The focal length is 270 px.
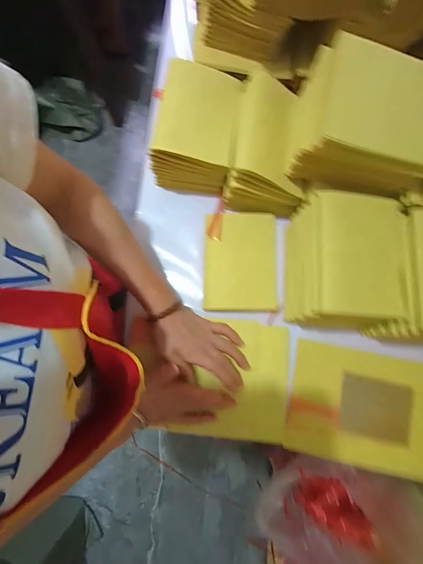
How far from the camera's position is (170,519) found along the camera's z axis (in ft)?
4.23

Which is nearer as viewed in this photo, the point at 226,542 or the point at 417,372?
the point at 417,372

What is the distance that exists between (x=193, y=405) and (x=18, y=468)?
213mm

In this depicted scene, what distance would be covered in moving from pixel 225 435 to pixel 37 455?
0.818 ft

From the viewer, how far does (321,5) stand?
0.35 metres

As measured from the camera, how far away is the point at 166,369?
0.34 meters

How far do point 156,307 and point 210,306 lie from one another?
3.86 inches

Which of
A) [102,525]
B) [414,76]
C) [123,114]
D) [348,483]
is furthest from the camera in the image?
[123,114]

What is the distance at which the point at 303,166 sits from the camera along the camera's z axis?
1.150ft

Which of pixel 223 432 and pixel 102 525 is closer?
pixel 223 432

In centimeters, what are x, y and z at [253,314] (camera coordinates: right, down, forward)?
(6.6, 5.2, 42.2)

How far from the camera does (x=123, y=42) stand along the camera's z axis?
5.441ft

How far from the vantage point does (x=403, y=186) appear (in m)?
0.35

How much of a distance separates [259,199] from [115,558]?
1540 millimetres

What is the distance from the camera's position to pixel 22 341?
165mm

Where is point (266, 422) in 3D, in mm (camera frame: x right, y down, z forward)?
(74, 189, 358)

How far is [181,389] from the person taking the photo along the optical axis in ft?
1.10

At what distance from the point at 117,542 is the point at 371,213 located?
154.7 centimetres

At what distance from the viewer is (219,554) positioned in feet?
3.79

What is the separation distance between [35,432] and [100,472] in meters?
1.36

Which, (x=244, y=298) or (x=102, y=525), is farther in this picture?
(x=102, y=525)

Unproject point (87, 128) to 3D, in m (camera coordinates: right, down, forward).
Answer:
(-0.700, -0.867, 1.502)

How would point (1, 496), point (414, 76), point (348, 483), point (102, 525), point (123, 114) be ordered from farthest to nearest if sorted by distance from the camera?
point (123, 114) > point (102, 525) > point (348, 483) > point (414, 76) > point (1, 496)
